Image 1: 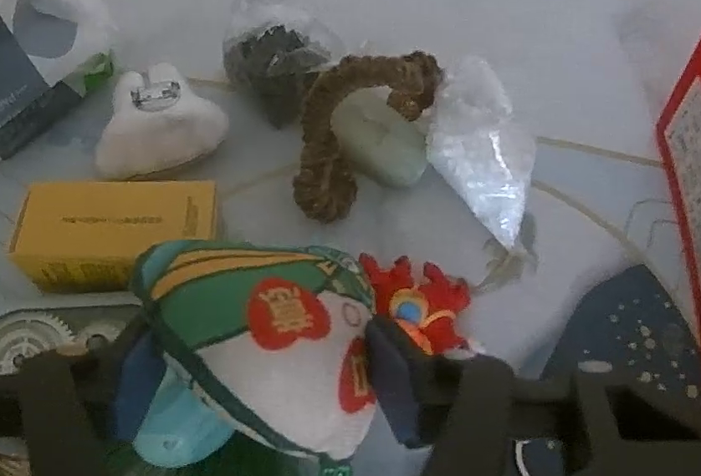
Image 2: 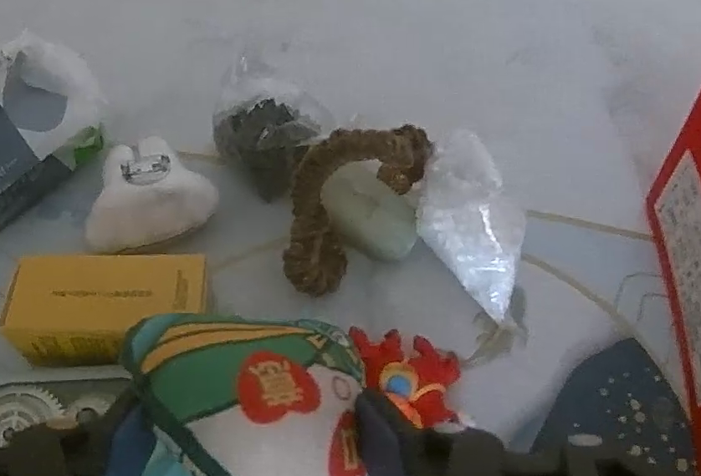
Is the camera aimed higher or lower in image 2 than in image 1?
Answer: higher
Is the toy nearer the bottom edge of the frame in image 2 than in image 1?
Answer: yes
